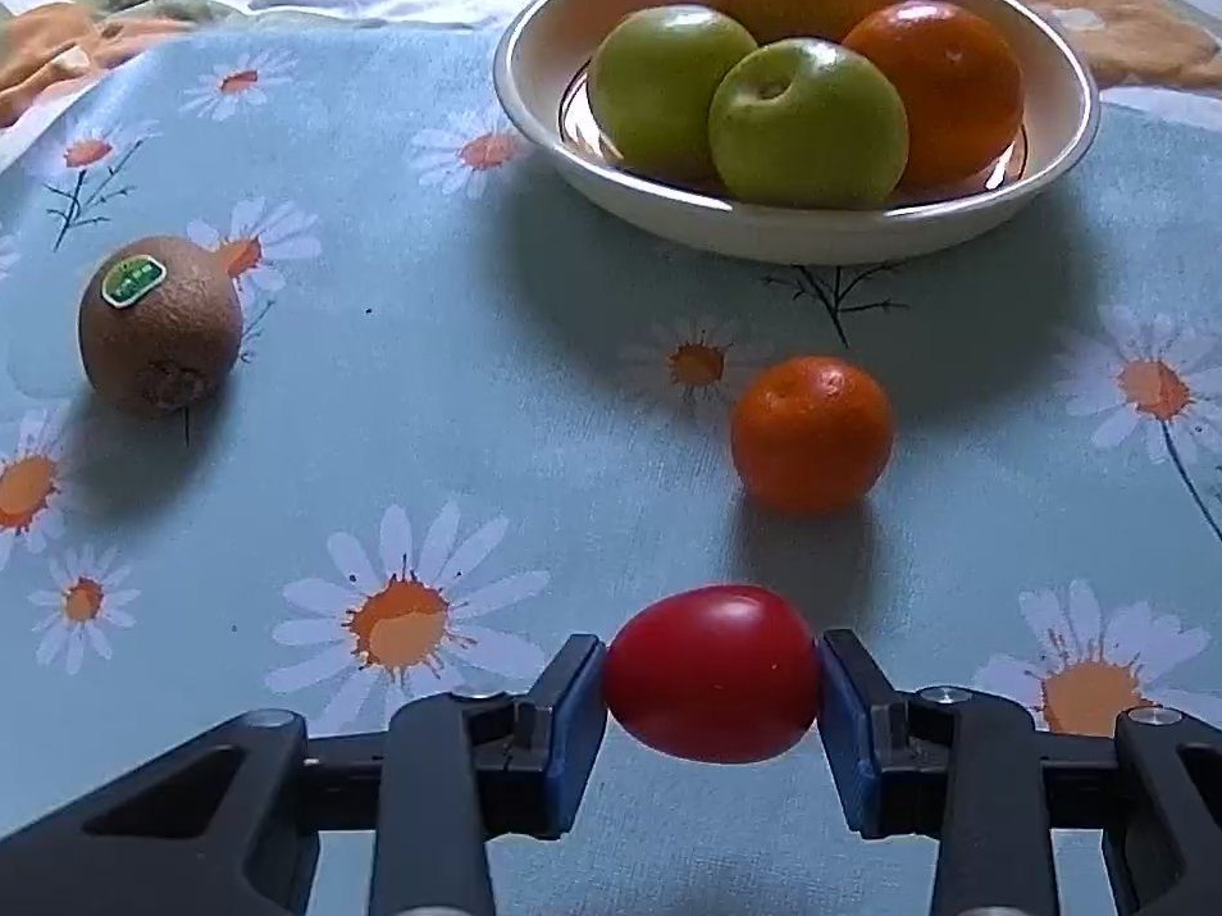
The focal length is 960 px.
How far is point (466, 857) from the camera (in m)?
0.072
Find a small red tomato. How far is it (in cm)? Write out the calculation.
Pixel: (711, 671)
Edge pixels: (711, 586), (711, 761)
Size in pixels = 761 - 586 = 175 px
True size ≈ 2.6 cm
Distance = focal length * true size / size in pixels = 960 * 2.6 / 175 = 14.3 cm
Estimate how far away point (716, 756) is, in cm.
13.6
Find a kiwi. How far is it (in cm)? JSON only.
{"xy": [163, 324], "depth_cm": 21.8}
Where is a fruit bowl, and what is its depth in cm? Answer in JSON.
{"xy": [547, 46], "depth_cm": 31.4}
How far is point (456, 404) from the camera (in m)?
0.241
